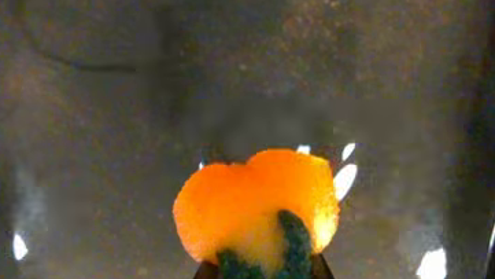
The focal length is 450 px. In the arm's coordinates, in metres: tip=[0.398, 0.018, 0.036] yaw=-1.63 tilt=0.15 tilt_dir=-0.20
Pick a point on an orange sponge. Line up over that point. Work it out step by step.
Orange sponge: at (255, 206)
Where the gripper would land: (263, 154)
Gap right in the image ≈ -0.002 m
Gap up in the image ≈ 0.013 m (measured parallel to the ground, though from here the point appears below the landing spot)
Image right, in the arm's axes = (cos(yaw), sin(yaw)) = (cos(-1.63), sin(-1.63)) = (-0.059, -0.998)
Image up, in the arm's axes = (-sin(yaw), cos(yaw)) = (0.998, -0.059)
Move = gap right · image right + gap up · image up = -0.002 · (-0.059, -0.998) + 0.013 · (0.998, -0.059) = (0.013, 0.001) m
Target = tip + move = (0.398, 0.018) + (0.013, 0.001) = (0.411, 0.019) m
Length of the move = √(0.013² + 0.001²) = 0.013 m
Lined up to begin with (within 0.02 m)? 0.013 < 0.02, so yes
